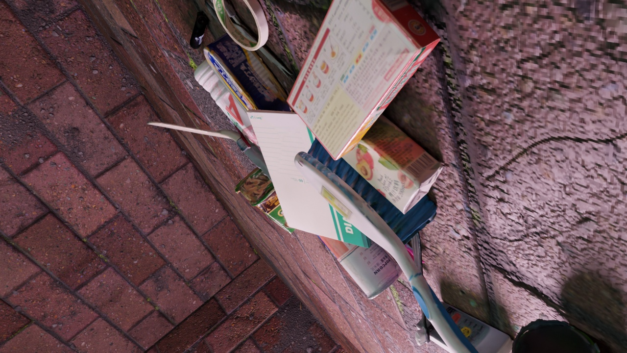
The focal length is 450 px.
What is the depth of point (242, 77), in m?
0.62
